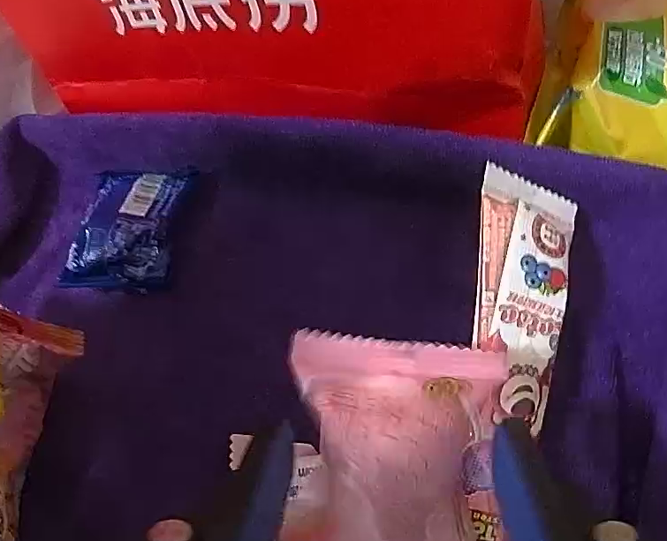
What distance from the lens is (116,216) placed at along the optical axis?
0.716ft

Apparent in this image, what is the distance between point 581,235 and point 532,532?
0.124 m

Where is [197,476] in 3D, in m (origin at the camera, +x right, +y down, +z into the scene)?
(-0.048, 0.069, 0.172)

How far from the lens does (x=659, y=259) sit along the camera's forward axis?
0.154m

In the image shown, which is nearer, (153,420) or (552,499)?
(552,499)

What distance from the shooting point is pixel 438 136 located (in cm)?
18.2

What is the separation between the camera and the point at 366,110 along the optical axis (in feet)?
0.622

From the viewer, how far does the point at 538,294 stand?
0.150m

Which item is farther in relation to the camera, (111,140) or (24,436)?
(111,140)

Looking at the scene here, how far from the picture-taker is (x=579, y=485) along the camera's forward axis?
13.9 cm

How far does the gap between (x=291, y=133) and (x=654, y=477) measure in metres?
0.170

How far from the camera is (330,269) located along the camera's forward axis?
0.202 m

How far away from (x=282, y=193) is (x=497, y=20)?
11.3 centimetres

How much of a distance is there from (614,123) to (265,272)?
0.141 metres

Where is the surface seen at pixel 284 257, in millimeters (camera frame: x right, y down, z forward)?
(-19, -5, 210)

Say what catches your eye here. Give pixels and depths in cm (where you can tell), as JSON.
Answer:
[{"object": "blue packet", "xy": [131, 227], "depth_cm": 21.4}, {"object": "white-and-pink stick packet", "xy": [524, 266], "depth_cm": 15.2}, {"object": "pink peach-candy packet", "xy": [391, 487]}]

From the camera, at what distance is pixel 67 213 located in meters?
0.252

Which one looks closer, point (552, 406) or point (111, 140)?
point (552, 406)
